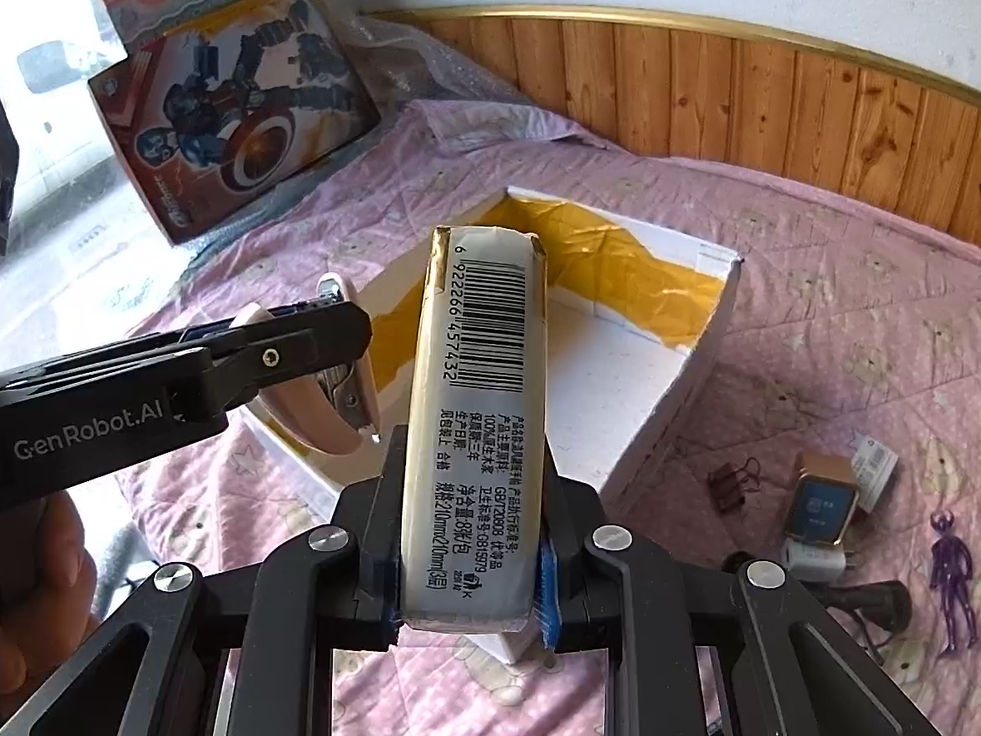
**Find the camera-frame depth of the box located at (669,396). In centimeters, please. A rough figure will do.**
approx. 26 centimeters

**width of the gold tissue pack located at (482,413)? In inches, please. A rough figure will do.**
approx. 1 inch

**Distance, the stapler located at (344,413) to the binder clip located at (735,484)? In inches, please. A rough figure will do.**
approx. 11 inches

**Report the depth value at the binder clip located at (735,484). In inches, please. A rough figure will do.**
approx. 12 inches

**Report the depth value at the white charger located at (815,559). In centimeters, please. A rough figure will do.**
approx. 25 centimeters

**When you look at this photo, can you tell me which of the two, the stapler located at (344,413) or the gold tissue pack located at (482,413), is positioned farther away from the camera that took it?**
the stapler

